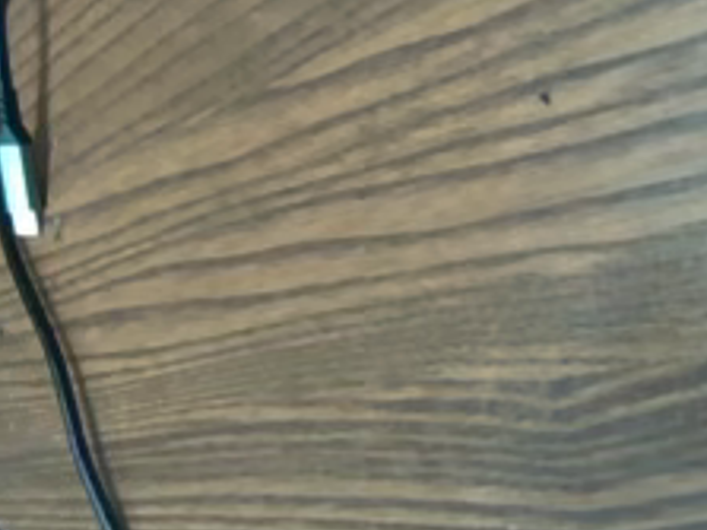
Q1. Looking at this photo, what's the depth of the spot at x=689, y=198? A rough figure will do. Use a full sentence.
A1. The spot at x=689, y=198 appears at a camera distance of 0.16 m.

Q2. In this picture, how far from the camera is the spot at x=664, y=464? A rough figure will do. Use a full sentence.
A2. Looking through the camera, the spot at x=664, y=464 is about 0.17 m away.

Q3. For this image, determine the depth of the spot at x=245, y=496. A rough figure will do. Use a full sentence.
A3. The distance from the camera to the spot at x=245, y=496 is 0.25 m.

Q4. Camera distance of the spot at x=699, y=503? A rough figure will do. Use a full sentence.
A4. In this image, the depth of the spot at x=699, y=503 is roughly 0.17 m.

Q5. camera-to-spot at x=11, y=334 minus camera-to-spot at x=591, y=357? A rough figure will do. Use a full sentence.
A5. Along the optical axis, the spot at x=11, y=334 is offset behind the spot at x=591, y=357 by 0.14 m.

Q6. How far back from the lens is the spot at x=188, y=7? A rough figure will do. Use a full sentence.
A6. From the look of it, the spot at x=188, y=7 is 0.25 m from the camera.

